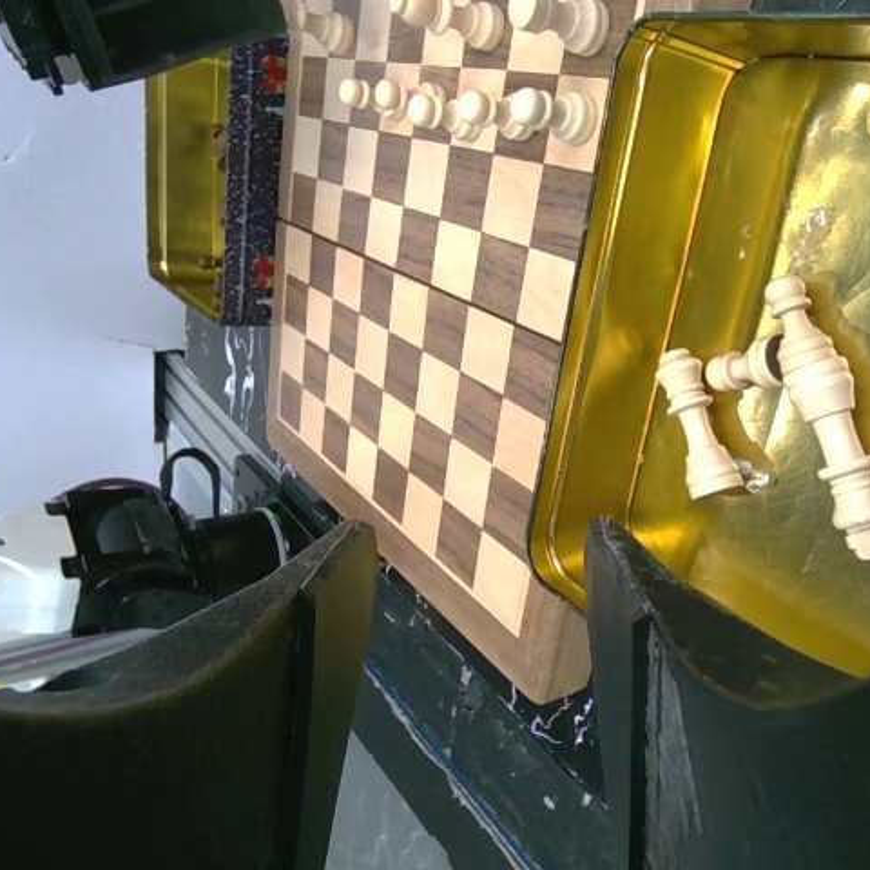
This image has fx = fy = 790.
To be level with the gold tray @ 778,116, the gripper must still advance 13.6 centimeters.
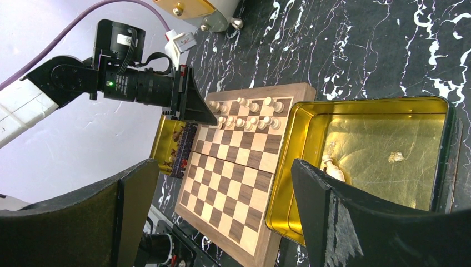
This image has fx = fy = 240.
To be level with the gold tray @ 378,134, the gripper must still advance 9.6 centimeters.
